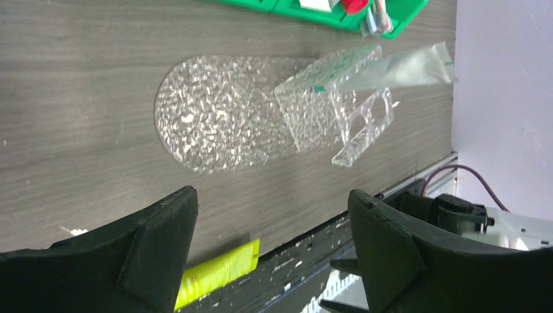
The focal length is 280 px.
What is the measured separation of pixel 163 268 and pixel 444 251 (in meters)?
0.092

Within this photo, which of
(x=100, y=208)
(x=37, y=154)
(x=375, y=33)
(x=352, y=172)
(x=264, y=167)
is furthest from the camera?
(x=352, y=172)

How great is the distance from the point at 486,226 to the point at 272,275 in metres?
0.331

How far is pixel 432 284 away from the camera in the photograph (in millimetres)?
69

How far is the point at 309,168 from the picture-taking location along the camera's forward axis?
0.386 m

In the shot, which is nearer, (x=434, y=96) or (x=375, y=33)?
(x=375, y=33)

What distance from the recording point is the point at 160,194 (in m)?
0.261

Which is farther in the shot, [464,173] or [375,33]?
[464,173]

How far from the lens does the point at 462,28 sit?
65.2 centimetres

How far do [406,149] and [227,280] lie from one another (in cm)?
43.5

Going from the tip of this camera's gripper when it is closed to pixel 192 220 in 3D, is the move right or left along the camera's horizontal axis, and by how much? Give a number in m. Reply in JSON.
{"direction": "left", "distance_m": 0.040}

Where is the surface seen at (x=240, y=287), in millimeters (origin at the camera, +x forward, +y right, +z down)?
(333, -42, 153)

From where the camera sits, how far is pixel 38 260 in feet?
0.164

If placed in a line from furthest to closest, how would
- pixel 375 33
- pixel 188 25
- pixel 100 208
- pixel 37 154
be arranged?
1. pixel 375 33
2. pixel 188 25
3. pixel 100 208
4. pixel 37 154

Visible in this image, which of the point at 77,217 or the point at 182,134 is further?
the point at 182,134

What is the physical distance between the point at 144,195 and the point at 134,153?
0.127 ft

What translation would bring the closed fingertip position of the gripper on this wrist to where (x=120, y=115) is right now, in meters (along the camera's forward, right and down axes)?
(0.083, -0.127, -0.054)

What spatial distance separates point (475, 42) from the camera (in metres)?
0.639

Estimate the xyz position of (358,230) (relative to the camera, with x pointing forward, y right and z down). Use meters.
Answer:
(0.130, 0.038, 0.033)

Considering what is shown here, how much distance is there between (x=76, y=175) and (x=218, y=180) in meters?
0.124

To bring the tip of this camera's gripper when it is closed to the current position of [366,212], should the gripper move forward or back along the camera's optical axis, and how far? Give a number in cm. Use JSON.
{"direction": "back", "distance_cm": 3.1}

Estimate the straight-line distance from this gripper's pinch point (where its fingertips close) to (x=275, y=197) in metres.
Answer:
0.206

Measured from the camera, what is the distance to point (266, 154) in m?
0.334

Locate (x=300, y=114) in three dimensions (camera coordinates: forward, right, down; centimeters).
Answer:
(35.9, 3.1, -5.6)

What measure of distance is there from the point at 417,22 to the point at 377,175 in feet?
1.001

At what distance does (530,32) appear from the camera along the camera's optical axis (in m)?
0.570

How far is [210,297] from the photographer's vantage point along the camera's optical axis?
0.307 meters
